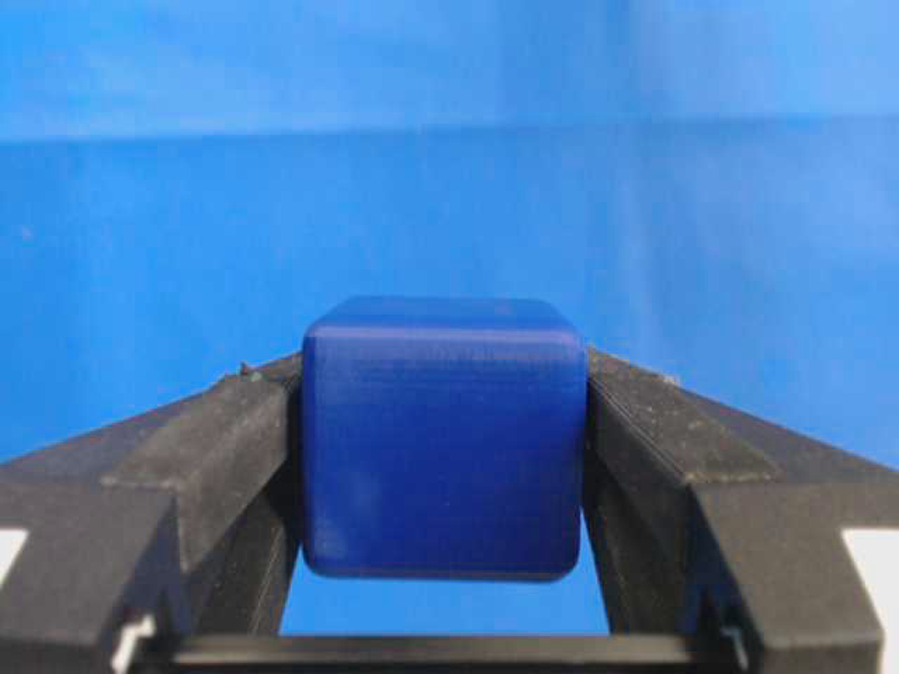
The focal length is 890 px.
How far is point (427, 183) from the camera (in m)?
0.37
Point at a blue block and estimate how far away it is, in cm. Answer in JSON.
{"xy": [444, 406], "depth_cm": 13.1}
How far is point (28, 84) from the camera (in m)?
0.36
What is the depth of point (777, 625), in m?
0.09
